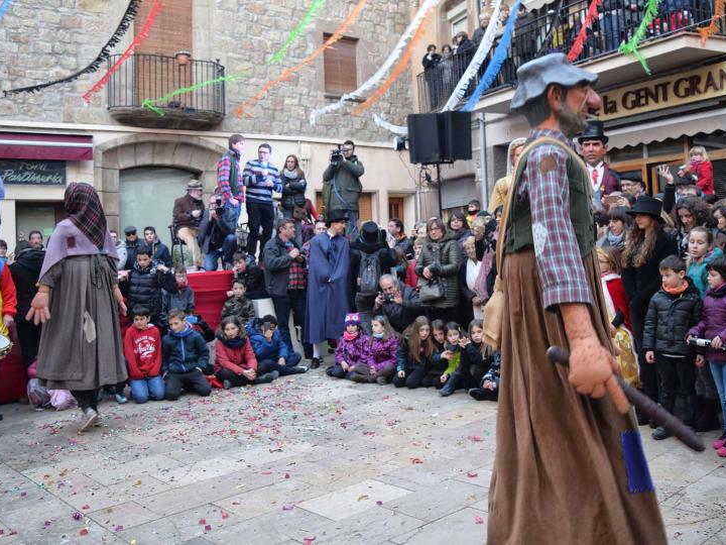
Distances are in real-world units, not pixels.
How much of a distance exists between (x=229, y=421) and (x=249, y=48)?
545 inches

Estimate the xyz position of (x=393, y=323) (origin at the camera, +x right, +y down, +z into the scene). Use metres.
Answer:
(0.38, 0.63, 9.37)

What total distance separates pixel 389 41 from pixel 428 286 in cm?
1434

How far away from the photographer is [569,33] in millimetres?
14378

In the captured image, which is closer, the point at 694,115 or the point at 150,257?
the point at 150,257

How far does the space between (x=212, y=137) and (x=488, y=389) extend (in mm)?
13004

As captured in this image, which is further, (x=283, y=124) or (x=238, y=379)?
(x=283, y=124)

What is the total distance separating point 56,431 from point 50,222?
11.1 metres

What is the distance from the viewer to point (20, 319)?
8.50 m

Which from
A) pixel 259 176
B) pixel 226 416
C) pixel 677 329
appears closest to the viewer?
pixel 677 329

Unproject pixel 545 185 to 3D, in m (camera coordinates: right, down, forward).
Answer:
(0.63, -0.30, 2.61)

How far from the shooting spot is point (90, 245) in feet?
22.0

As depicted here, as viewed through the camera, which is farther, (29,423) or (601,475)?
(29,423)

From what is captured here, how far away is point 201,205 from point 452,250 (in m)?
5.41

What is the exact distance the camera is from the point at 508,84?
50.9 feet

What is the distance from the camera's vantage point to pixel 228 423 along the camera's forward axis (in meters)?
7.05

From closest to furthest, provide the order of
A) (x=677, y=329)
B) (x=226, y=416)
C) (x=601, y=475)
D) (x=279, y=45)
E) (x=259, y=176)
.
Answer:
(x=601, y=475) < (x=677, y=329) < (x=226, y=416) < (x=259, y=176) < (x=279, y=45)

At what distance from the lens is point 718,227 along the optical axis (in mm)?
7158

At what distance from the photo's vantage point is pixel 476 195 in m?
19.2

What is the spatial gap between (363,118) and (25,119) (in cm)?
885

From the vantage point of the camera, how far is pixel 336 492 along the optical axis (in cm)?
482

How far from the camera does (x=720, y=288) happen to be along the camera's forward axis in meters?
5.58

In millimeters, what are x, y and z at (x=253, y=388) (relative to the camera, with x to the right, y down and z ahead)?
(-1298, 1370, 8945)
